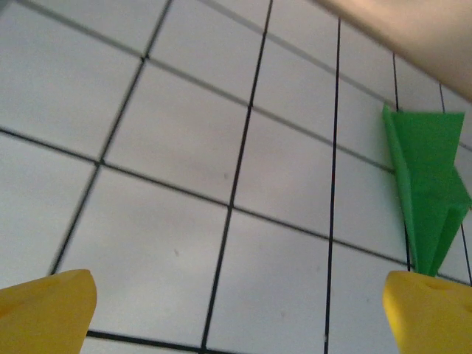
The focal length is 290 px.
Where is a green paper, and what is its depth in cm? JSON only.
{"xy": [423, 139], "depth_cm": 32.9}
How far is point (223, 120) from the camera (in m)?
0.25
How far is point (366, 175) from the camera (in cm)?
30.8
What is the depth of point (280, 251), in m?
0.23
